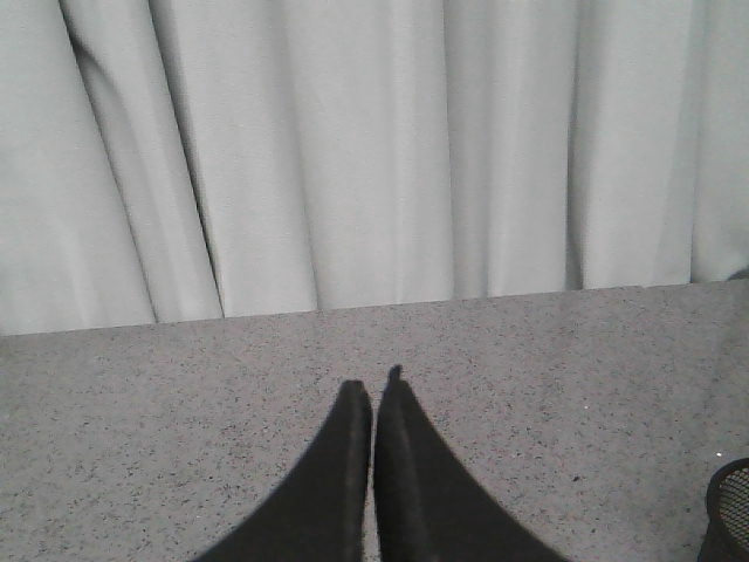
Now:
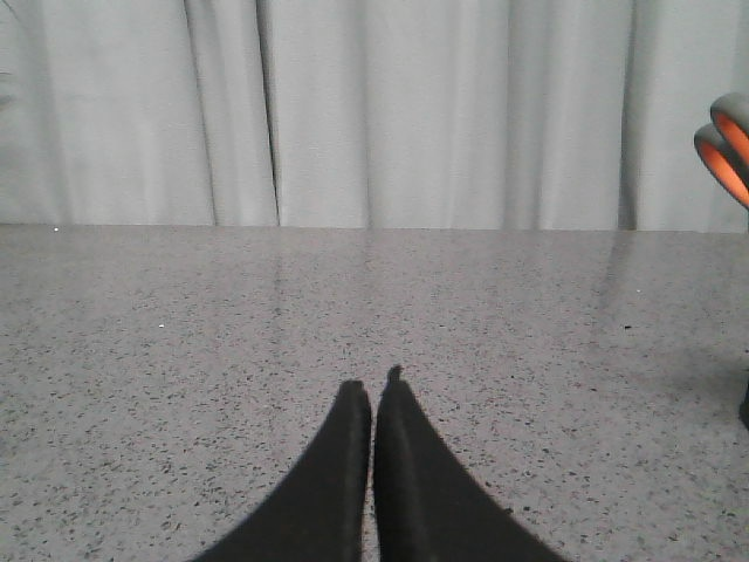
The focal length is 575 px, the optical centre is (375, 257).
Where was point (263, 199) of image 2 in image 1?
[204, 293]
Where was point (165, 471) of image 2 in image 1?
out of view
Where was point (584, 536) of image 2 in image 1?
out of view
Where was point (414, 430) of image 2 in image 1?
on the gripper
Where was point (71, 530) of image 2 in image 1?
out of view
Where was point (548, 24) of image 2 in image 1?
[490, 96]
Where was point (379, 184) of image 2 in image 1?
[325, 260]
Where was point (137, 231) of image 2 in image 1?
[71, 341]
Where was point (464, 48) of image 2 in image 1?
[403, 134]
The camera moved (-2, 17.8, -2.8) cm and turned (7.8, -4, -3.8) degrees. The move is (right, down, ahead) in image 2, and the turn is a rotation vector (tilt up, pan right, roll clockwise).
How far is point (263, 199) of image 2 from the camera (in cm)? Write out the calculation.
Same point in image 1: (204, 293)
Lens distortion: small
Without the rotation = (204, 293) rotated by (-7.8, 4, 3.8) degrees = (240, 361)
Parallax in y = 361 - 199 = 162 px
Pixels from centre = 361 - 257 = 104 px
Depth = (focal length * move down - pixels from centre * move ahead) / parallax = (575 * 17.8 - 104 * (-2.8)) / 162 = (10235 - (-291.2)) / 162 = 10526.2 / 162 = 65.0 cm
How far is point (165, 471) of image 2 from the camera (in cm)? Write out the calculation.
Same point in image 1: out of view, so can't triangulate
Estimated depth: about 26.5 cm
